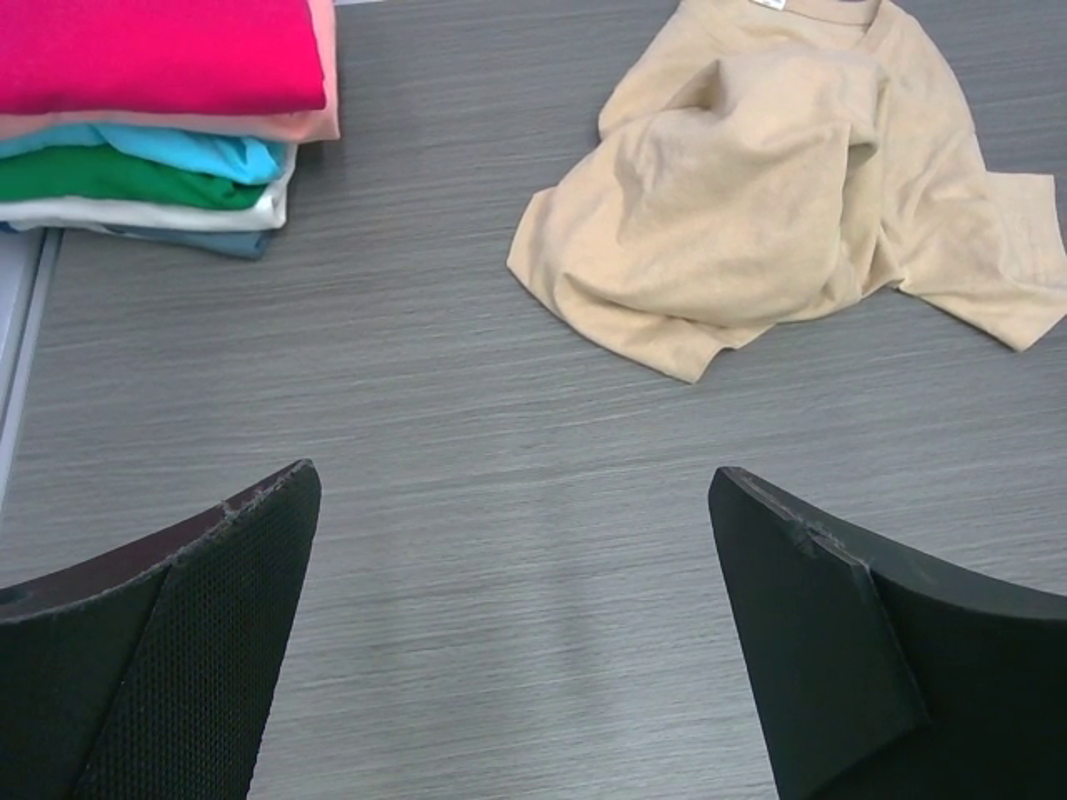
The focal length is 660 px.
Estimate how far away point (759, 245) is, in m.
0.41
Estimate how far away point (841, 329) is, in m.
0.45
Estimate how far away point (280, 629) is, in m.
0.13
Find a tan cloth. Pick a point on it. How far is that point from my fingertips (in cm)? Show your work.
Where the fingertips would meet: pixel (520, 483), depth: about 14.9 cm
Tan cloth: pixel (787, 167), depth: about 39.7 cm
Ahead = object depth - fingertip depth = 39.7 - 14.9 = 24.8 cm
Right of the fingertips: about 15.8 cm
Down from the fingertips: about -16.2 cm
Total distance = sqrt(ahead^2 + right^2 + down^2) = sqrt(24.8^2 + 15.8^2 + (-16.2)^2) = 33.6 cm
